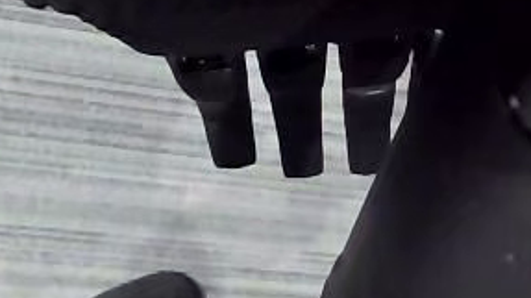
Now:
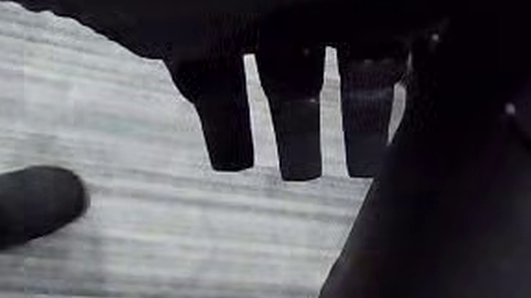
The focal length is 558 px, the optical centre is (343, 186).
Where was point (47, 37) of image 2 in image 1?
[164, 147]
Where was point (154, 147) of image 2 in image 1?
[265, 244]
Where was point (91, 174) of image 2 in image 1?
[208, 276]
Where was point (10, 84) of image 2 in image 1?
[134, 193]
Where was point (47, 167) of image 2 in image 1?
[165, 271]
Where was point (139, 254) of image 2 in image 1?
out of view
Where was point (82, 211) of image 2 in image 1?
out of view
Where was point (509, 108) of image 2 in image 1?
on the gripper
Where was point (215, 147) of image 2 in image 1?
on the gripper
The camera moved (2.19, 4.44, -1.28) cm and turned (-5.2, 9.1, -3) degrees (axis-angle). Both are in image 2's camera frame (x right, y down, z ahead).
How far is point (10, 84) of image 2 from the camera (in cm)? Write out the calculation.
Match in image 1: (134, 193)
Lens distortion: small
Corrected for the turn = (134, 193) rotated by (5.2, -9.1, 3) degrees = (26, 126)
Disparity in y = 126 - 84 = 42 px
Pixels from centre = 126 - 186 = -60 px
Depth = (focal length · move down - pixels from centre · move ahead) / disparity = (558 · 4.44 - (-60) · (-1.28)) / 42 = (2477.52 - 76.8) / 42 = 2400.72 / 42 = 57.2 cm
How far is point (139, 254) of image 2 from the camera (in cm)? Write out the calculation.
Match in image 1: out of view, so can't triangulate
Estimated depth ≈ 61.2 cm
